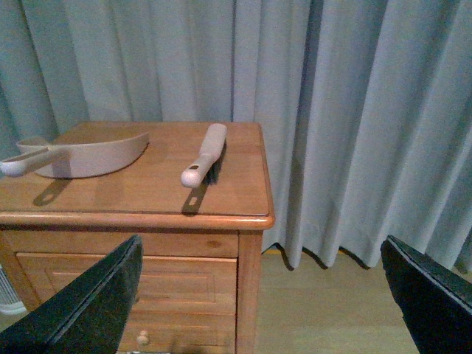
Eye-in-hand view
Distance from the claw tips to the brush is estimated at 0.33 meters.
